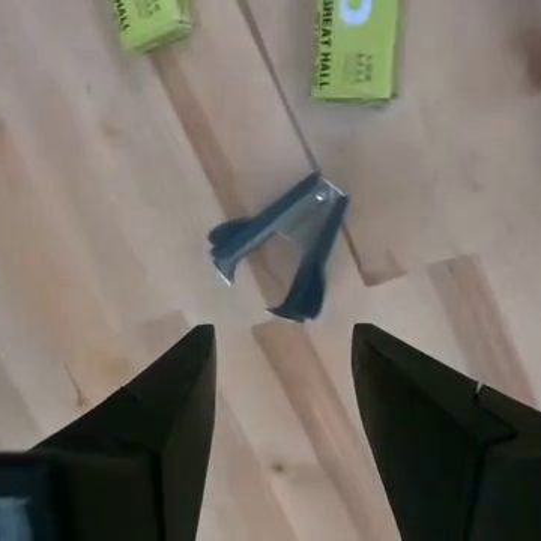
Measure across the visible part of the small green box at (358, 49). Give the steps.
Actual size ≈ 2.6 cm
Endpoints: (317, 47), (393, 52)
Size in pixels = sqrt((393 - 317)^2 + (52 - 47)^2) = 76 px
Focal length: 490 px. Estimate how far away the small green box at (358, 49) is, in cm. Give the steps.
Distance = focal length * actual size / size in pixels = 490 * 2.6 / 76 = 16.8 cm
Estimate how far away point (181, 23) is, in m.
0.19
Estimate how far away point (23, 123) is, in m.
0.24
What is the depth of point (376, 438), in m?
0.09
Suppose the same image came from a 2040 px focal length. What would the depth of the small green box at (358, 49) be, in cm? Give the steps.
Distance = focal length * actual size / size in pixels = 2040 * 2.6 / 76 = 69.8 cm
